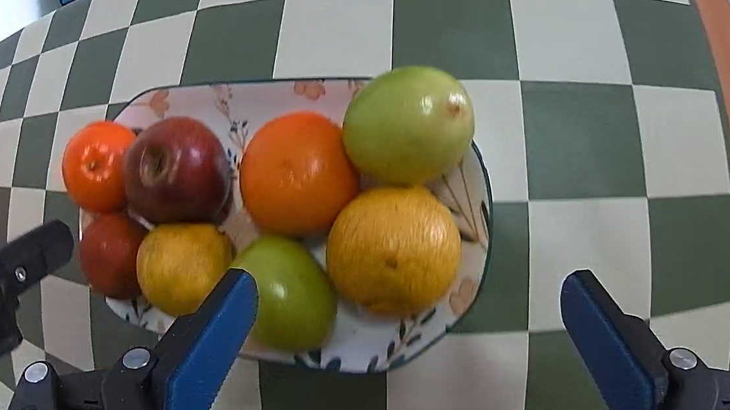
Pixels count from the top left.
### Toward the red apple at (174, 168) in the image: is the floral plate at (174, 104) moved up or down?
down

### The big green apple at (406, 124) is the target. Which way does the red apple at (174, 168) have to move in the image to reach it, right or left?
right

### Is the big green apple at (406, 124) thinner than 80 mm in width? True or false?
true

### Compared with the floral plate at (174, 104), is the big green apple at (406, 124) on the right or the left in the picture?
right

